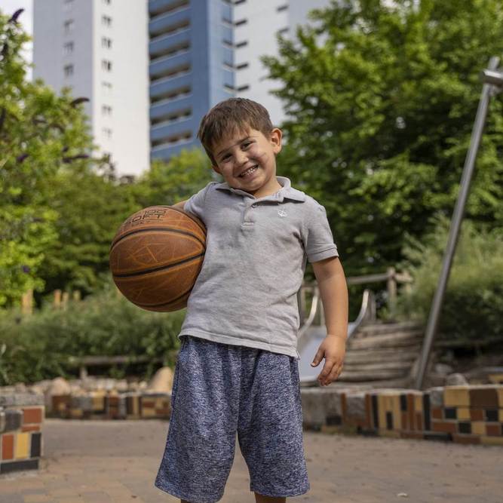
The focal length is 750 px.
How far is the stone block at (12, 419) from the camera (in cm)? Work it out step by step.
Endpoints: (11, 409), (11, 431)
Actual size ≈ 15.2 cm
Size in pixels = 431 − 409 = 22 px
Distance = focal length × actual size / size in pixels = 750 × 15.2 / 22 = 518.2 cm
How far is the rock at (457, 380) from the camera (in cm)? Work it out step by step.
Endpoints: (445, 384), (468, 384)
Actual size ≈ 29.3 cm
Size in pixels = 468 − 445 = 23 px
Distance = focal length × actual size / size in pixels = 750 × 29.3 / 23 = 955.4 cm
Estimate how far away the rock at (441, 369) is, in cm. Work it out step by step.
Endpoints: (433, 369), (452, 369)
Actual size ≈ 30.7 cm
Size in pixels = 452 − 433 = 19 px
Distance = focal length × actual size / size in pixels = 750 × 30.7 / 19 = 1211.8 cm
